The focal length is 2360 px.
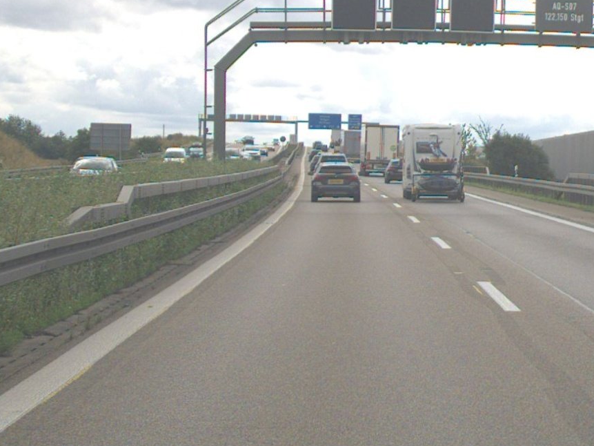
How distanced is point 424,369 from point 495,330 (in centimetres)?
418

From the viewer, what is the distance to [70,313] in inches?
873

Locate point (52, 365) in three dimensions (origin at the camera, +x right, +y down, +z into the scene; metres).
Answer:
(-1.87, 1.08, 18.26)

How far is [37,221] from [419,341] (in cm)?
463

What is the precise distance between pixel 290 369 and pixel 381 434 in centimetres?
414

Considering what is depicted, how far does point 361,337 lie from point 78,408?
20.5 ft

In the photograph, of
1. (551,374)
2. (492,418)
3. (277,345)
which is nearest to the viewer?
(492,418)

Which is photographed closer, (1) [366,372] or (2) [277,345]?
(1) [366,372]

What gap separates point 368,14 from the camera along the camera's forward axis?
72856 mm

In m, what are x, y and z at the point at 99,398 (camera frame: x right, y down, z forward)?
(-1.30, 1.15, 15.66)

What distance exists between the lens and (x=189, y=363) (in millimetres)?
18351

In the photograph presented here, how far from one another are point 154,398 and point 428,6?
190ft

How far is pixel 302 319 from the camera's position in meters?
23.4

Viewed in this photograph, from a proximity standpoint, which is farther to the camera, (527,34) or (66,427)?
(527,34)

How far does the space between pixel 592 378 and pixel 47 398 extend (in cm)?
412

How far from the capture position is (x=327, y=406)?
15219 mm

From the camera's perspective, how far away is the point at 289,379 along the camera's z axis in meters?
17.0

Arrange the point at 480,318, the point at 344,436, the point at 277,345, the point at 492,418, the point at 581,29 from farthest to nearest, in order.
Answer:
1. the point at 581,29
2. the point at 480,318
3. the point at 277,345
4. the point at 492,418
5. the point at 344,436

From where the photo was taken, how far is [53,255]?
20.8m

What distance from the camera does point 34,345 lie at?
61.6 ft

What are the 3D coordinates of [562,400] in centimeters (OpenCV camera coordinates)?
(174, 116, 1549)

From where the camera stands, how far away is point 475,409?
14.9 meters

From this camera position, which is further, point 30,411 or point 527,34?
point 527,34
